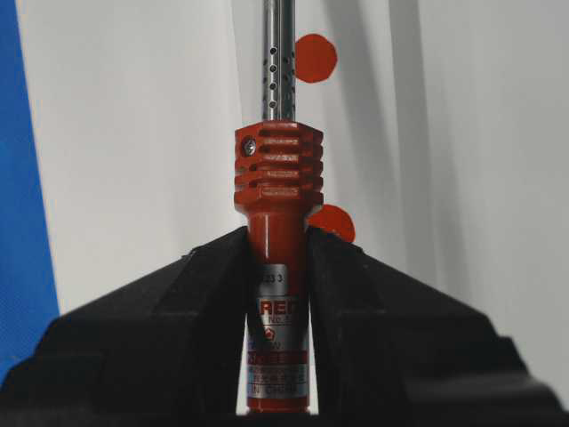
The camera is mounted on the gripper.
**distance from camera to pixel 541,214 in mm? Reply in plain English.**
217 mm or so.

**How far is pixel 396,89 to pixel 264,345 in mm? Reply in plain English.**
~120 mm

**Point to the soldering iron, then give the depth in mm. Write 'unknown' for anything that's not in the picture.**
277,170, 146 mm

